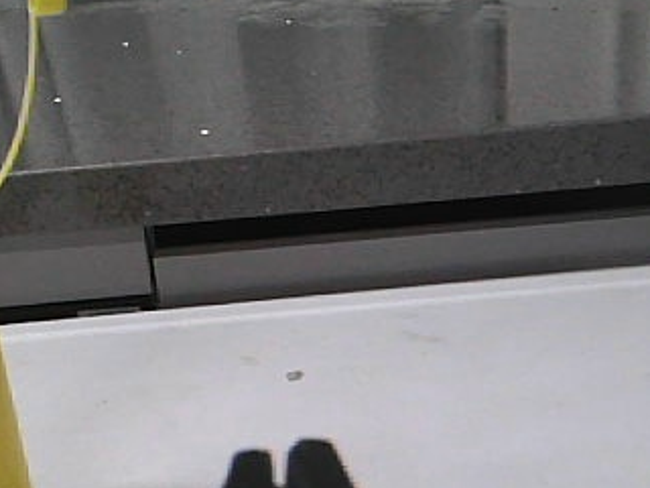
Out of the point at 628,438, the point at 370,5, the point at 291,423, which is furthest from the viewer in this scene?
the point at 370,5

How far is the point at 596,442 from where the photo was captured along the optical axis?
454 millimetres

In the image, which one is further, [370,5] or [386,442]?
[370,5]

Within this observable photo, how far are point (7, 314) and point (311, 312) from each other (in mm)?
192

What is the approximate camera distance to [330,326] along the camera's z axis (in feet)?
1.873

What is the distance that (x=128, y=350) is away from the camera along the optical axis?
0.563 metres

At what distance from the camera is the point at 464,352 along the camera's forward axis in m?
0.534

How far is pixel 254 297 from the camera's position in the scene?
2.027 ft

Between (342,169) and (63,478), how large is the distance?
0.229 metres

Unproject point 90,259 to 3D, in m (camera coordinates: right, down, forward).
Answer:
(-0.142, 0.009, 0.600)

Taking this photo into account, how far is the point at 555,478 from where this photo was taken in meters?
0.431

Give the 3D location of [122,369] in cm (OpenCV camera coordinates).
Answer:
(-11.1, 6.9, 54.4)

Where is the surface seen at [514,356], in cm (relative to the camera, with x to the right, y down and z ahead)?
(9.9, 5.9, 52.6)

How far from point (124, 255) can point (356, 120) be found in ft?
0.533

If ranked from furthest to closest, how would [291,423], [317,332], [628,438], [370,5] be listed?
[370,5], [317,332], [291,423], [628,438]

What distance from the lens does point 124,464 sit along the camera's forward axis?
46.3 centimetres

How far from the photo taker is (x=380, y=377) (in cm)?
51.7

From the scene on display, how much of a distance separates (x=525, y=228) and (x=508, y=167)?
0.167 ft

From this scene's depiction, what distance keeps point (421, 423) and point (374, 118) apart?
0.684 feet

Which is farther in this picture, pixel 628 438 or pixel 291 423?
pixel 291 423

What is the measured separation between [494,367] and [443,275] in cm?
10.9

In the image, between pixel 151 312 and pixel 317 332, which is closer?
pixel 317 332

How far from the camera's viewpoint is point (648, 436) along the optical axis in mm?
454
